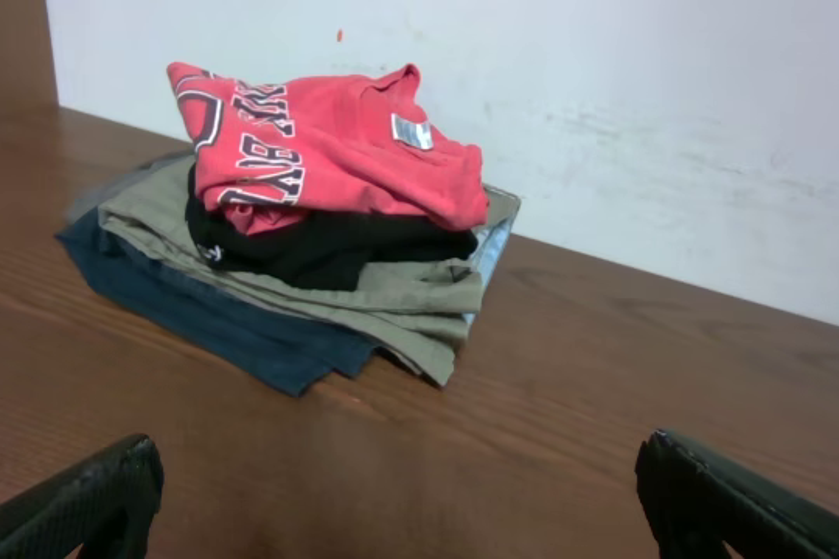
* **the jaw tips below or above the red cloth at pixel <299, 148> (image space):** below
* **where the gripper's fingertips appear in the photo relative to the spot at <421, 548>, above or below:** above
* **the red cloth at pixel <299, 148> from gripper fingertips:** 30.0 cm
